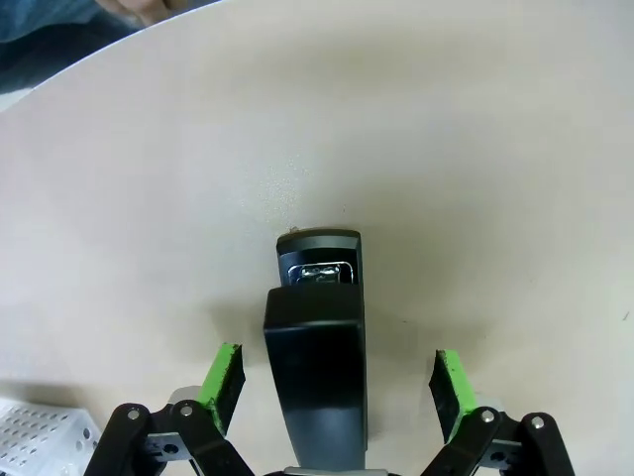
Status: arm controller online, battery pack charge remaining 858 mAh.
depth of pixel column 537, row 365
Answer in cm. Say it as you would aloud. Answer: sixteen centimetres
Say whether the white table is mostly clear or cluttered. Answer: The white table is mostly clear.
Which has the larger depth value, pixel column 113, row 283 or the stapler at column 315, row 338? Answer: pixel column 113, row 283
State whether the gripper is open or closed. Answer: It is open.
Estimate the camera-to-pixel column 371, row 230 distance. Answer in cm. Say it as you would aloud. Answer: fourteen centimetres
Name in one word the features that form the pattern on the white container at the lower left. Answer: Holes
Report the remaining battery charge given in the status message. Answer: 858 mAh
